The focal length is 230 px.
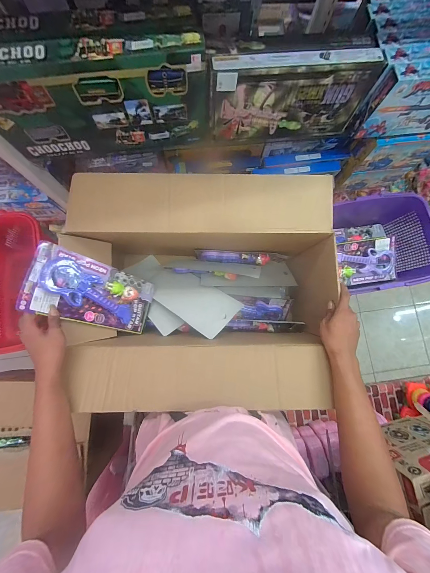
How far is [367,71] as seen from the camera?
1.924 ft

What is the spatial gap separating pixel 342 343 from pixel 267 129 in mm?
653

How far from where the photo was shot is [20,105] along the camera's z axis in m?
0.546

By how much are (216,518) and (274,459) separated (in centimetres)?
13.5

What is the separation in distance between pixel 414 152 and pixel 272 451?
110.1cm

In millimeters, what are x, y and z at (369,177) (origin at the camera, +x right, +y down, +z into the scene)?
(646, -459, 977)

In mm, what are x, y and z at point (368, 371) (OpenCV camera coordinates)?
(967, 537, 1470)

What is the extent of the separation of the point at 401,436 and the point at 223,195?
1046 mm

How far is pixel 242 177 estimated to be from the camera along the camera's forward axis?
21.72 inches

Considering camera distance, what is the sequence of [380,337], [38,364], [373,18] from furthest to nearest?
1. [380,337]
2. [373,18]
3. [38,364]

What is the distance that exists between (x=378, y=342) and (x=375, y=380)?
0.766ft

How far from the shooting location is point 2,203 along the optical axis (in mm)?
845

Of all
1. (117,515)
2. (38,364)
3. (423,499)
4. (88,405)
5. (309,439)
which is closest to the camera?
(117,515)

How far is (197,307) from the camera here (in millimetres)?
717

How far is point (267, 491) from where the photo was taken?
0.838ft

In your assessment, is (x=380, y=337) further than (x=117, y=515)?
Yes

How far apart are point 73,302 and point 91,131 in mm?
481

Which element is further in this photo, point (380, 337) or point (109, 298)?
point (380, 337)

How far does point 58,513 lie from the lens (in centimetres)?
36.4

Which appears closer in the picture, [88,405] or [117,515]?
[117,515]

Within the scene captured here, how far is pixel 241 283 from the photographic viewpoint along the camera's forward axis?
2.733 feet

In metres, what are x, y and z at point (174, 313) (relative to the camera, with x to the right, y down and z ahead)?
(-0.125, 0.083, 0.709)

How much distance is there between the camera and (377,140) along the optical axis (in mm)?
792
